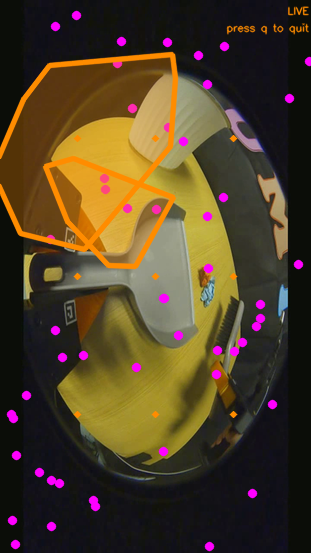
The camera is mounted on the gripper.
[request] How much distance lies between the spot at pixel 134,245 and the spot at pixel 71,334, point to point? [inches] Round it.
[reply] ~6 inches
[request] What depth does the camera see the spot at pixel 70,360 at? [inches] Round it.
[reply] 2 inches or so.
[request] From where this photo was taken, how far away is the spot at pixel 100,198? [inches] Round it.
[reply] It's roughly 6 inches from the lens.
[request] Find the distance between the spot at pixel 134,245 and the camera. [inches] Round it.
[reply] It's roughly 7 inches from the lens.
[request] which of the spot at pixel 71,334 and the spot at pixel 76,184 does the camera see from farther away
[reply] Looks like the spot at pixel 76,184.
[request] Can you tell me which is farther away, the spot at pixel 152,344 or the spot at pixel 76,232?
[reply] That's the spot at pixel 152,344.
